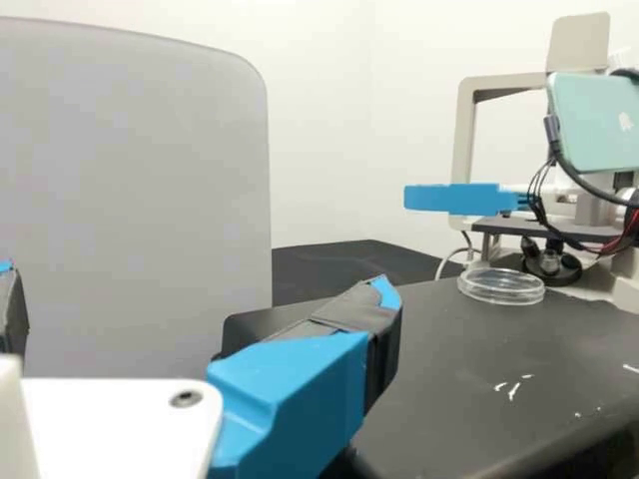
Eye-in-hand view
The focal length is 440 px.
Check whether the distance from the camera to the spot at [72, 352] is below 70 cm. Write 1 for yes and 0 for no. 1
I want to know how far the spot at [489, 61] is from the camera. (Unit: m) Roughly 0.969 m from the viewpoint.
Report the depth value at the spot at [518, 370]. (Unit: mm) 300 mm.
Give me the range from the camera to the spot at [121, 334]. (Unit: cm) 37.7 cm from the camera.
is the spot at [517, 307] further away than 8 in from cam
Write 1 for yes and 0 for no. 1
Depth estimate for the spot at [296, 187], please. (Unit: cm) I'd say 120.1 cm.
